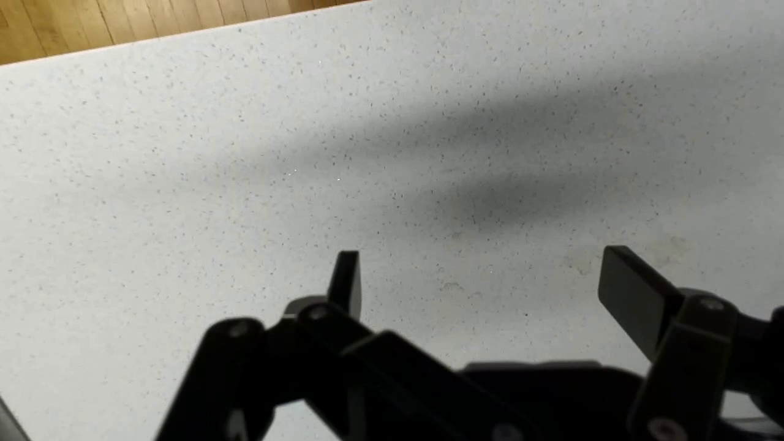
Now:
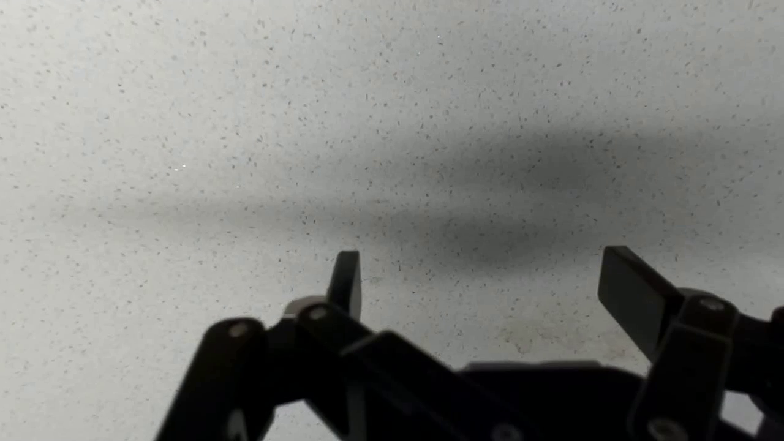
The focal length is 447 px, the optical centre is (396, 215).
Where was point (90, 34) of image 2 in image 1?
[213, 81]
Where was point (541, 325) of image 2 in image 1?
[596, 248]
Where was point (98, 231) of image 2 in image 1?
[233, 235]
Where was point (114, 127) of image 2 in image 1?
[238, 149]
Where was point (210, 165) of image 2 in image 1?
[315, 165]
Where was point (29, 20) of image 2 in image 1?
[166, 79]
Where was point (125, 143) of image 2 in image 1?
[248, 161]
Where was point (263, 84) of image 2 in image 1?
[349, 94]
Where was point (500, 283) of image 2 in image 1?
[557, 219]
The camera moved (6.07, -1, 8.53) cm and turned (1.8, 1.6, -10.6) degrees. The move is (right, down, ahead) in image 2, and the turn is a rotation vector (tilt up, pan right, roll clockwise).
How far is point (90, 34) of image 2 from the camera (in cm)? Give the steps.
Match in image 1: (213, 81)
Lens distortion: small
With the camera's turn undone = (213, 81) rotated by (-1.8, -1.6, 10.6) degrees = (227, 62)
Parallax in x = 227 - 90 = 137 px
Pixels from centre = 227 - 396 = -169 px
Depth = (focal length · move right - pixels from centre · move ahead) / parallax = (447 · 6.07 - (-169) · 8.53) / 137 = (2713.29 - (-1441.57)) / 137 = 4154.86 / 137 = 30.3 cm
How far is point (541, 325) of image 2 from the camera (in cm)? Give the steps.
Match in image 1: (596, 248)
Lens distortion: small
With the camera's turn undone = (596, 248) rotated by (-1.8, -1.6, 10.6) degrees = (571, 296)
Parallax in x = 571 - 541 = 30 px
Pixels from centre = 571 - 396 = 175 px
Depth = (focal length · move right - pixels from centre · move ahead) / parallax = (447 · 6.07 - 175 · 8.53) / 30 = (2713.29 - 1492.75) / 30 = 1220.54 / 30 = 40.7 cm
